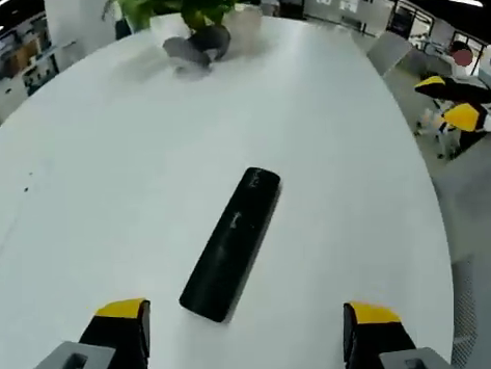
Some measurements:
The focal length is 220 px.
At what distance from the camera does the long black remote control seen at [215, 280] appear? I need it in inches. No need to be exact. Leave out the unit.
6
